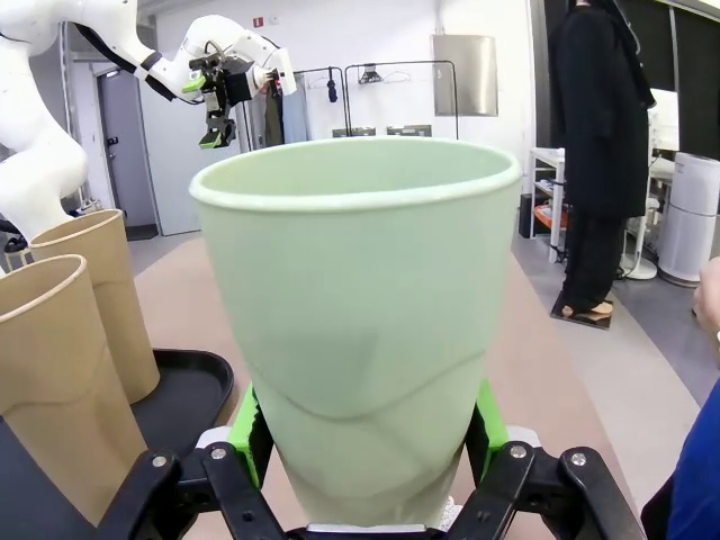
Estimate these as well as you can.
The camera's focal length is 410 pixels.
1. Is the gap between the camera and the spot at 369,72 smaller than 20ft?
Options: Yes | No
Yes
2. Give me the range from the camera to the spot at 667,434.
Options: 4ft | 2ft
4ft
3. Seen from the camera, which is farther off, the spot at 677,513 or the spot at 33,210?
Options: the spot at 677,513 | the spot at 33,210
the spot at 33,210
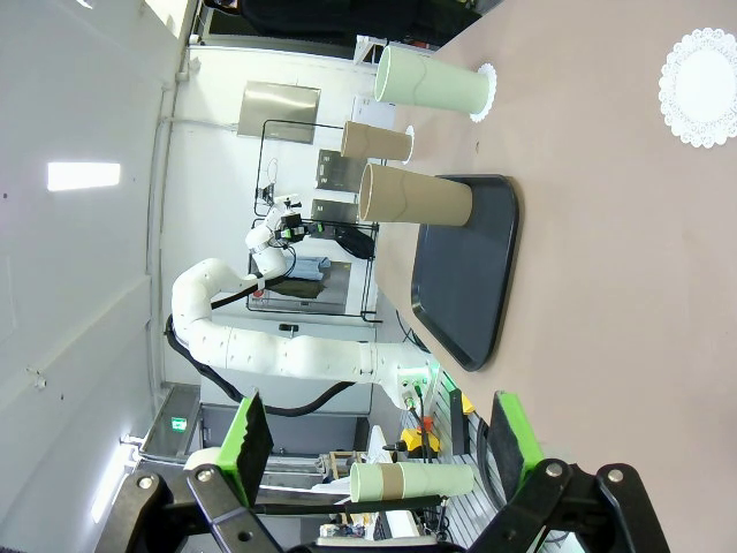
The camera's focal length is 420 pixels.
4. Is the gap between the camera and the spot at 302,469 smaller than 8ft?
Options: No | Yes
No
5. Give me the range from the camera to the spot at 66,211.
Options: 16ft | 2ft | 3ft | 7ft
7ft
6. Seen from the camera, which is farther off, the spot at 650,175 or the spot at 614,270?
Options: the spot at 614,270 | the spot at 650,175
the spot at 614,270
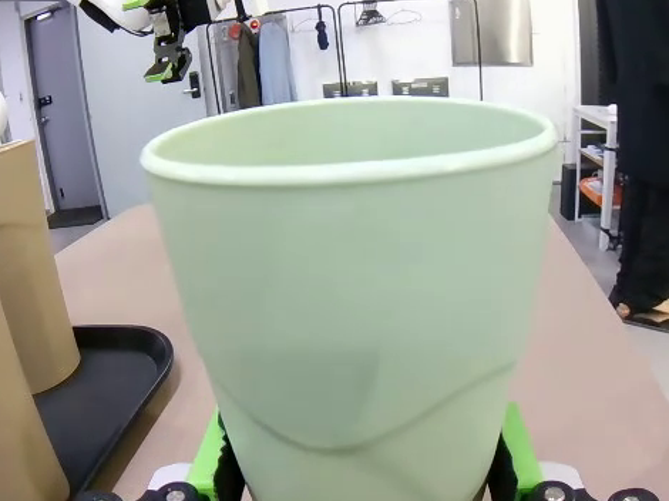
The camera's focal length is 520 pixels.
7. Is the gap between the camera and the spot at 285,88 smaller than 30ft?
Options: No | Yes
Yes
8. Give me the range from the camera to the spot at 656,271.
Options: 6ft | 12ft
6ft
9. Seen from the camera, which is farther off, the spot at 312,431 or the spot at 138,49?
Options: the spot at 312,431 | the spot at 138,49
the spot at 138,49
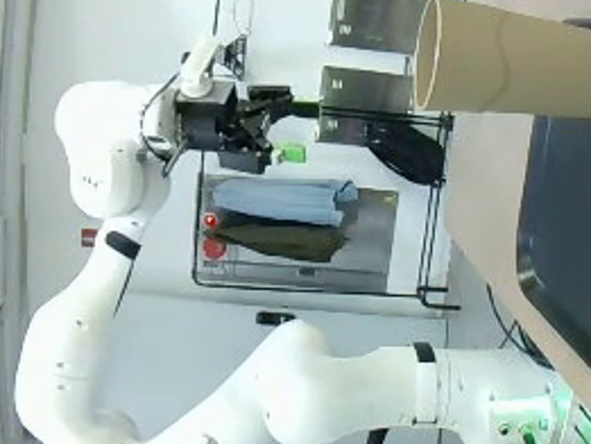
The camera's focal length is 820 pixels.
10. Is the gap between the camera and the spot at 166,347 smaller than 35ft?
Options: No | Yes
Yes
11. Give me the range from the camera to the spot at 148,295.
Options: 5ft | 25ft | 15ft | 9ft
15ft
12. Seen from the camera, which is farther off, the spot at 413,152 or the spot at 571,429?
Options: the spot at 413,152 | the spot at 571,429
the spot at 413,152
